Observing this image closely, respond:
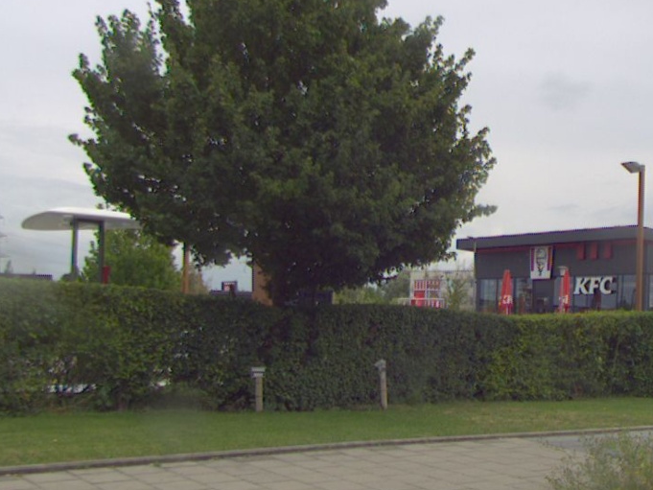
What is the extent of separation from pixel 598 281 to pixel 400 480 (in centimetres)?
4956

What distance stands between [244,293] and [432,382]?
3.28 m

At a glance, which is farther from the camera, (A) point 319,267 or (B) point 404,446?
(A) point 319,267

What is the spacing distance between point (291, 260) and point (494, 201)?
2766mm

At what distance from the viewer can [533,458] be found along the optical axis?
8.47 meters

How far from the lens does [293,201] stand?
428 inches

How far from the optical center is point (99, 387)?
11252 mm

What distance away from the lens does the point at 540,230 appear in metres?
56.7

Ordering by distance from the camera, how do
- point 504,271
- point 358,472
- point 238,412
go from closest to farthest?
point 358,472
point 238,412
point 504,271

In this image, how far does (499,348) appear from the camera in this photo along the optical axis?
48.5ft

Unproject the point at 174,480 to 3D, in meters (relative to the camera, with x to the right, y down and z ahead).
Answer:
(-1.11, 1.67, 6.99)

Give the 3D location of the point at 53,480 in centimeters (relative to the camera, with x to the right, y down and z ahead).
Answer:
(-191, 161, 680)

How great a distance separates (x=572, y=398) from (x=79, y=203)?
30.0 feet

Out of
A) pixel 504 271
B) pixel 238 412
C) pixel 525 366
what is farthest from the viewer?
pixel 504 271

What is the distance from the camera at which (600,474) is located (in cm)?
656

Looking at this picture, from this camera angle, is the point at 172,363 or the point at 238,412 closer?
the point at 238,412

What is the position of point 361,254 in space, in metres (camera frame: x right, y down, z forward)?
(0.42, 0.11, 10.93)

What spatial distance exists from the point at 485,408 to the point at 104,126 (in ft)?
19.5

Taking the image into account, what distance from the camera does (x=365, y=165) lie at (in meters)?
11.4

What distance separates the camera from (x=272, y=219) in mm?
10725

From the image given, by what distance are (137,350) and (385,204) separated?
11.0 feet

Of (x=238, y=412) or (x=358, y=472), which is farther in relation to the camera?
(x=238, y=412)

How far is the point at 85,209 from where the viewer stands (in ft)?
55.8
